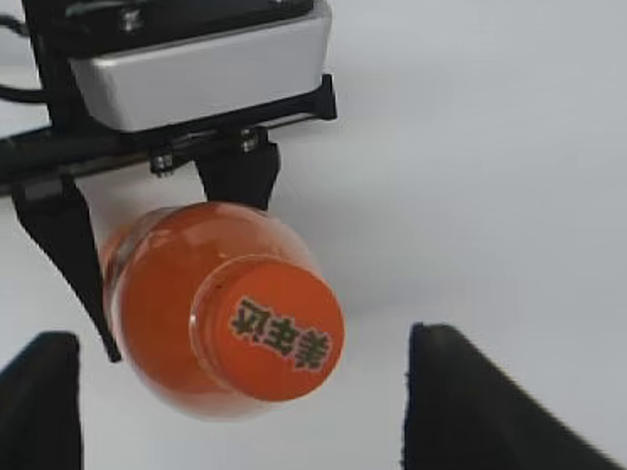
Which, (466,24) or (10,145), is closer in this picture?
(10,145)

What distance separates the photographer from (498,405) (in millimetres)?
96

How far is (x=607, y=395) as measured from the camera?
464 millimetres

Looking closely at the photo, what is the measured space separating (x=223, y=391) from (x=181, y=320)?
0.021 meters

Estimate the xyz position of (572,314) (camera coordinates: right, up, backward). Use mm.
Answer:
(139, -43, -460)

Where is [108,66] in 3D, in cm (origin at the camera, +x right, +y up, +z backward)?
(-5.5, 4.5, -21.7)

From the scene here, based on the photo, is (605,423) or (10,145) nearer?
(10,145)

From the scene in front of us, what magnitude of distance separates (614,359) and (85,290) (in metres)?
0.300

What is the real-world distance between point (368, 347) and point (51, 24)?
0.256 m

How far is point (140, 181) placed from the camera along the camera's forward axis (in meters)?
0.401

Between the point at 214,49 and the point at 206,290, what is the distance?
7.8 cm

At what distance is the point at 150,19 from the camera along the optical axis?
22.7 centimetres

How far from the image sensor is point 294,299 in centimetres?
17.6

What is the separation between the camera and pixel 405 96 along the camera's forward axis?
0.440 meters

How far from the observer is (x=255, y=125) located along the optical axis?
32.3 centimetres

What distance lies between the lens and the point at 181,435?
403 mm

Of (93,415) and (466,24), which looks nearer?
(93,415)
